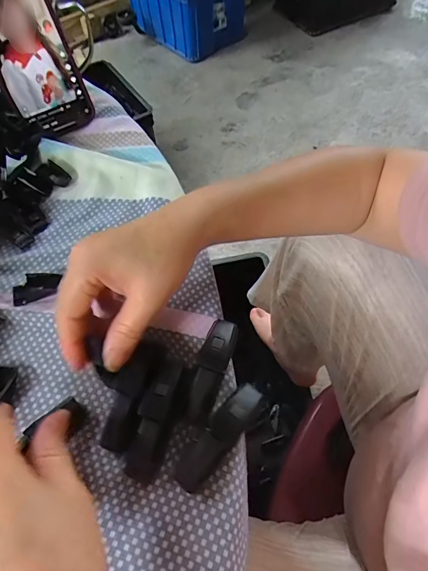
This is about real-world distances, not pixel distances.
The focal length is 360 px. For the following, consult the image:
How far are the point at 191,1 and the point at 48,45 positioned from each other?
6.295ft

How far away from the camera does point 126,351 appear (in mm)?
228

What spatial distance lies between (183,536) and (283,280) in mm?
299

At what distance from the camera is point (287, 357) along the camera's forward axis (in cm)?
65.0

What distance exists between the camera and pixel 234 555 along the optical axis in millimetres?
204

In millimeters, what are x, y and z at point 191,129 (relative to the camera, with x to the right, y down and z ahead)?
(-103, -714, 1641)

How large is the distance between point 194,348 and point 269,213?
11.7 cm

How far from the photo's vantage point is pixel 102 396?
24.8 cm

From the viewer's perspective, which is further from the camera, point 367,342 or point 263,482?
point 263,482

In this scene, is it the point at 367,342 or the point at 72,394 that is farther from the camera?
the point at 367,342

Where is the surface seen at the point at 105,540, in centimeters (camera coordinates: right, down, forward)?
(-6.1, 14.4, 20.3)

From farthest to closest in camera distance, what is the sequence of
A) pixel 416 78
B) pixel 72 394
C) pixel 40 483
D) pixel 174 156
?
pixel 416 78 → pixel 174 156 → pixel 72 394 → pixel 40 483

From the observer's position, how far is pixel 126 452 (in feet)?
0.730

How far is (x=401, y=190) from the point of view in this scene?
0.280 meters

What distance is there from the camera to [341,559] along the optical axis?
1.048 ft

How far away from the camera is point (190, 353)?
0.854ft

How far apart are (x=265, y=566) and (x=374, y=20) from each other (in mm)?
2630

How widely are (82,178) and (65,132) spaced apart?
0.083m

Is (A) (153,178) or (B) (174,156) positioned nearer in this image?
(A) (153,178)

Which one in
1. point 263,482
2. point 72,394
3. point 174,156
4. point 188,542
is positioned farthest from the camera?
point 174,156

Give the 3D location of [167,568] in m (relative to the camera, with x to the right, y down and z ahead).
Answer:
(-0.026, 0.155, 0.198)

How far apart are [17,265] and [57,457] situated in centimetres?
18.1

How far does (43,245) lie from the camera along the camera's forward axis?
1.033 feet
